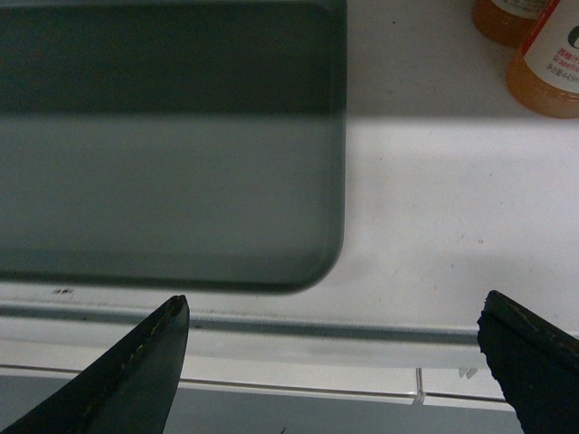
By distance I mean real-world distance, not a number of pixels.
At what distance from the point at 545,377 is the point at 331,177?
0.507 ft

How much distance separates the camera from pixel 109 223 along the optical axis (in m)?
0.217

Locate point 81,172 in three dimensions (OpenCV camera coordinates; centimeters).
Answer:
(-13.9, -3.3, 23.5)

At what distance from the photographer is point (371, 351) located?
188 millimetres

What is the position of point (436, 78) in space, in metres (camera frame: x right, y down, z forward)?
(0.098, -0.102, 0.253)

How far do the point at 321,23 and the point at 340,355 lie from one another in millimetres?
236

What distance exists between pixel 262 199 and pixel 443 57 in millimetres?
171

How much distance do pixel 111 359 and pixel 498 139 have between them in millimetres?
239

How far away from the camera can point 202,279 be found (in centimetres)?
19.6

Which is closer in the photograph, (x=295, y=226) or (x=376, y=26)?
(x=295, y=226)

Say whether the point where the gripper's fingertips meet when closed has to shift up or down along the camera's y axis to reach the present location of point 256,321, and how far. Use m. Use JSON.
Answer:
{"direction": "down", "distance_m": 0.028}

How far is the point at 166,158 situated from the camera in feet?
0.763

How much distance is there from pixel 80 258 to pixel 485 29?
1.036 feet

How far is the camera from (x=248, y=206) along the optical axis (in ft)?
0.697

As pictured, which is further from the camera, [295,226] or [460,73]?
[460,73]

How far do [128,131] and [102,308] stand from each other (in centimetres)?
12.1

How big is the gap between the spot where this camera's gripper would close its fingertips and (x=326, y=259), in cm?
9.5

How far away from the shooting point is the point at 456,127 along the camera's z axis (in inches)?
9.18

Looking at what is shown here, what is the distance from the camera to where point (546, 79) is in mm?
218

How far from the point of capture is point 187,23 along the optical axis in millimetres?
291

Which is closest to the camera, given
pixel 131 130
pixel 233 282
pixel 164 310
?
pixel 164 310

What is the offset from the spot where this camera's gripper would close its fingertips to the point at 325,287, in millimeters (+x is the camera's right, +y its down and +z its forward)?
(6, 11, 90)

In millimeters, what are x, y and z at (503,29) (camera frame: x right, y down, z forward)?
(146, -138, 256)

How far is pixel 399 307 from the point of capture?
7.33 inches

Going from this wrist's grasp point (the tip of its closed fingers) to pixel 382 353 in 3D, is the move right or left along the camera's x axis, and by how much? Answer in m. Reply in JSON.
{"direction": "right", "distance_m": 0.036}

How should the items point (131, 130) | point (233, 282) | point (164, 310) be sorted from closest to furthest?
point (164, 310)
point (233, 282)
point (131, 130)

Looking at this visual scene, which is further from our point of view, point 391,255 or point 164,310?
point 391,255
